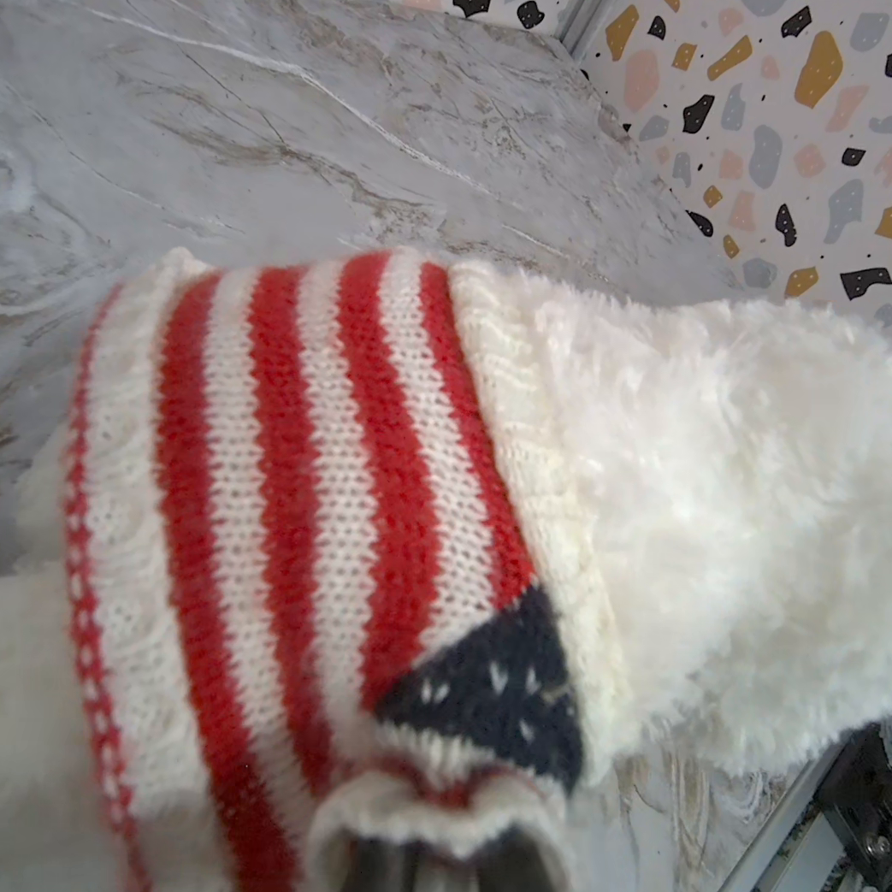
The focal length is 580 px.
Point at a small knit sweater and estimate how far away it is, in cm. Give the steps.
Position in the image: (343, 635)
Edges: (270, 268), (381, 836)
Size in pixels = √((381 - 270)² + (836 - 268)²) = 579 px
Actual size ≈ 8.6 cm
Distance = focal length × actual size / size in pixels = 580 × 8.6 / 579 = 8.6 cm
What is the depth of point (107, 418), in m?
0.084
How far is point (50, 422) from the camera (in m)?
0.262
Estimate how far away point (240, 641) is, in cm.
7.9
